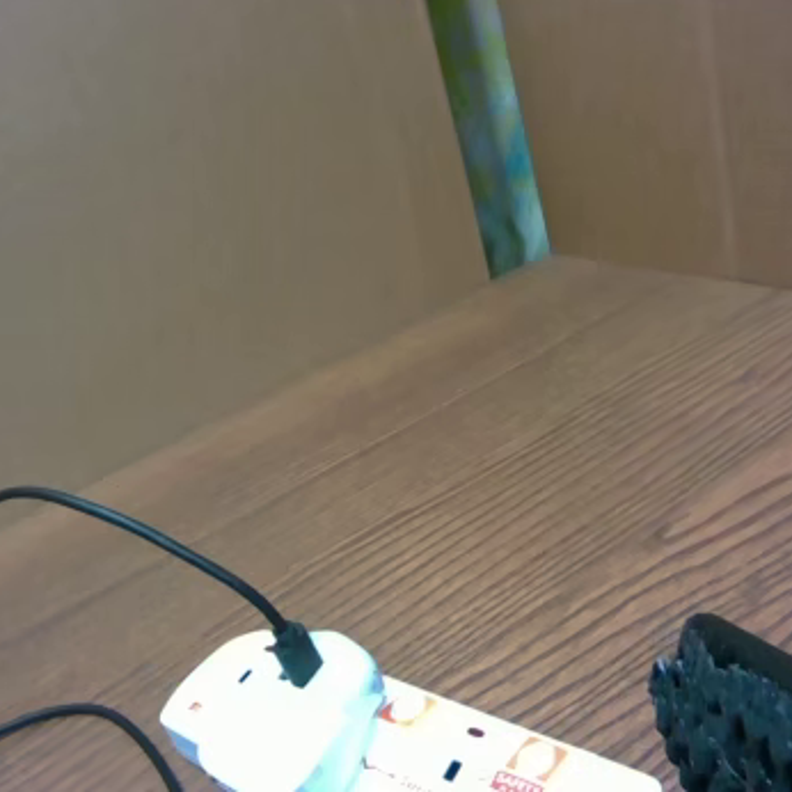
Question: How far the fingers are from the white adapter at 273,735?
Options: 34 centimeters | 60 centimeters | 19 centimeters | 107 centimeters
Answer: 19 centimeters

